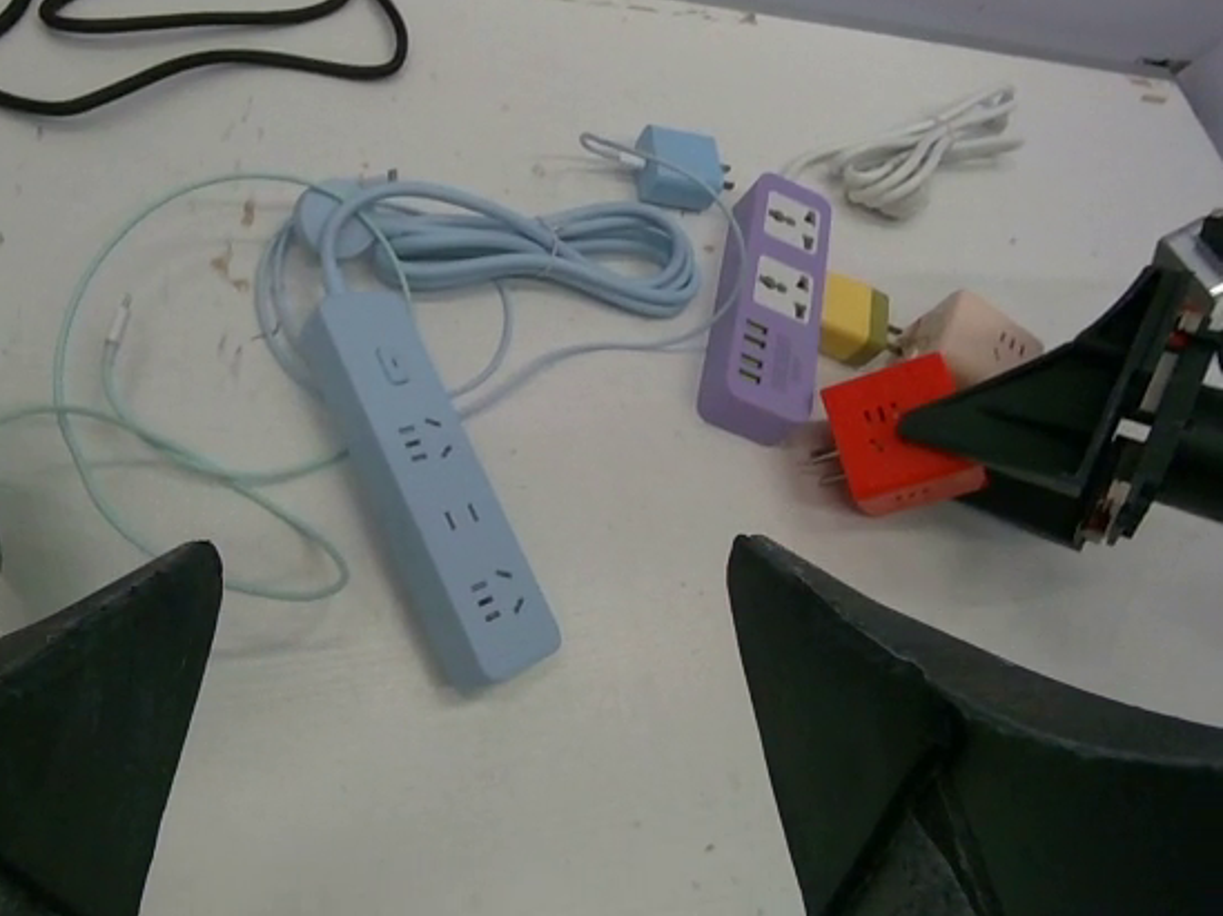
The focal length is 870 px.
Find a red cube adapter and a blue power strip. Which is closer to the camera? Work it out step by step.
Red cube adapter: at (894, 475), depth: about 40.4 cm
Blue power strip: at (457, 556), depth: about 34.2 cm
Depths: 34.2 < 40.4
Answer: blue power strip
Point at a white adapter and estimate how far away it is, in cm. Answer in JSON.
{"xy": [979, 342], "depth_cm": 45.3}
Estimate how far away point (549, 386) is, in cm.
42.9
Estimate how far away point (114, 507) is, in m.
0.34
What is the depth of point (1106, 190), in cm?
65.4
